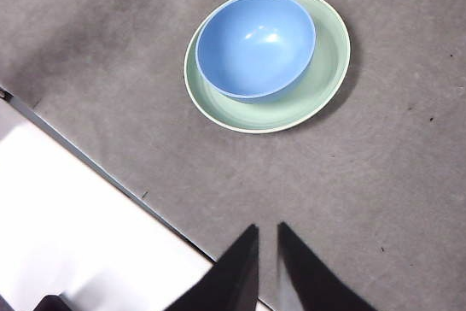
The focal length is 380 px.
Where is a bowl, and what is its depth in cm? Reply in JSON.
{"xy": [254, 44], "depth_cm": 47.2}
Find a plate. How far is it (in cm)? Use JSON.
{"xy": [325, 68], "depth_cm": 44.9}
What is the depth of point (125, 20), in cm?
54.6
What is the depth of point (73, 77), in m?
0.53
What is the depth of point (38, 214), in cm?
45.9
